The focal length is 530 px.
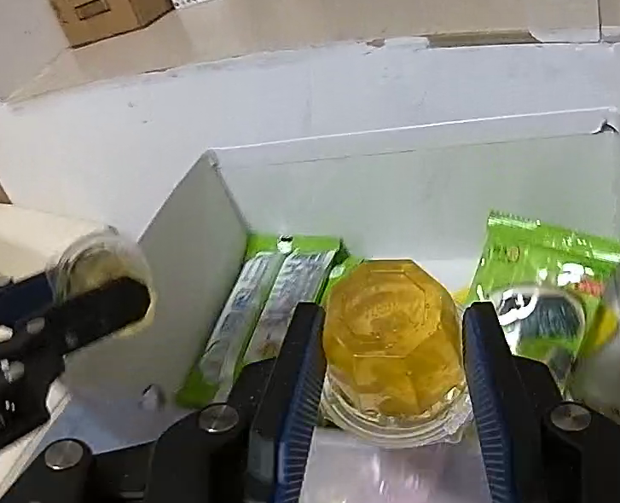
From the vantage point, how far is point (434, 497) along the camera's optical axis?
0.216 metres

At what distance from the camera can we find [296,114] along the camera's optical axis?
500 mm

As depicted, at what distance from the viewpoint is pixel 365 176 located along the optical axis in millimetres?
345

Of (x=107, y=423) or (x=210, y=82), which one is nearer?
(x=107, y=423)

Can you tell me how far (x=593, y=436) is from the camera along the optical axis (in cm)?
7.1

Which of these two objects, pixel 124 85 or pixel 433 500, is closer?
pixel 433 500

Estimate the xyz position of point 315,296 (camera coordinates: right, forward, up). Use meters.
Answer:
(0.004, 0.359, -0.031)

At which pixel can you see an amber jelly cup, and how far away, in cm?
(393, 349), 11.4 cm

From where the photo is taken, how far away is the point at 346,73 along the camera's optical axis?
1.450 feet

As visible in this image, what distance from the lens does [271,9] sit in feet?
1.937

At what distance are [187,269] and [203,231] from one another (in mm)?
33

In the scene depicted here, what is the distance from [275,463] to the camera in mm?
77

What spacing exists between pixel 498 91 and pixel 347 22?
16.9 cm

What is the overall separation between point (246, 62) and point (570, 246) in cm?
35.9

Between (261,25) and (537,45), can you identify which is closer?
(537,45)

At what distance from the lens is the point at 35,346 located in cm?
14.9

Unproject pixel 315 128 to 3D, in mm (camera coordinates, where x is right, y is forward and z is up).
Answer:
(4, 503, 120)

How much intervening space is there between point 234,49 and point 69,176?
462 millimetres
